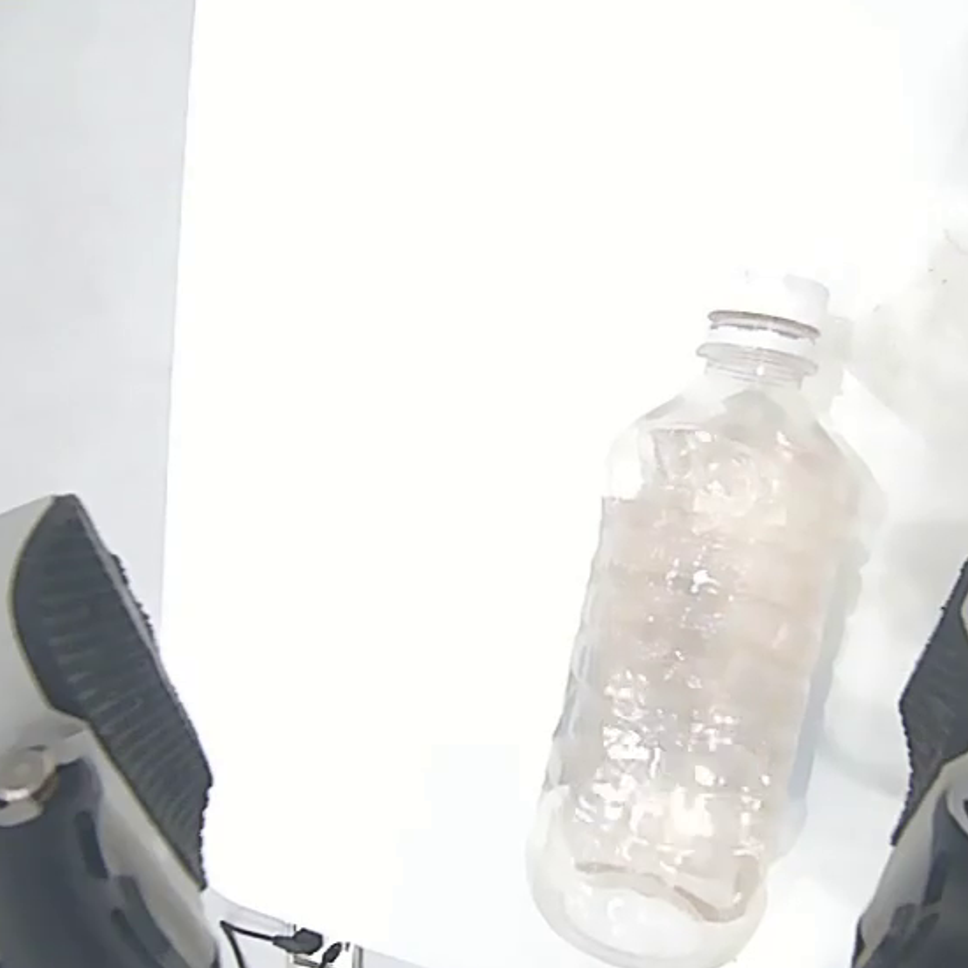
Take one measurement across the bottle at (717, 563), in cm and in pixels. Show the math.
Real span: about 18.0 cm
Edges: (633, 966), (778, 279)
Span in the image = sqrt((778 - 633)^2 + (966 - 279)^2) = 702 px
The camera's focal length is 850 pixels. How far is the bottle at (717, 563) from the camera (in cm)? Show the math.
Distance from the camera = focal length * real span / span in the image = 850 * 18.0 / 702 = 21.8 cm
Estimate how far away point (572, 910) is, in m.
0.22
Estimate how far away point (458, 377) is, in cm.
29.0
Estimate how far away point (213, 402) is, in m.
0.33
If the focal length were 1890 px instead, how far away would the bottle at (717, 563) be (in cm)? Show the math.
Distance from the camera = focal length * real span / span in the image = 1890 * 18.0 / 702 = 48.5 cm
